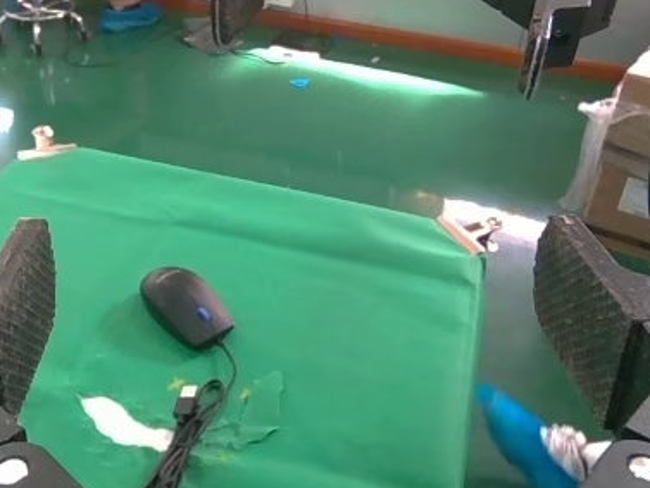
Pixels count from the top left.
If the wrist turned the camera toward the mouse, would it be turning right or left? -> Left
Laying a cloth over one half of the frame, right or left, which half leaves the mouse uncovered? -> Right
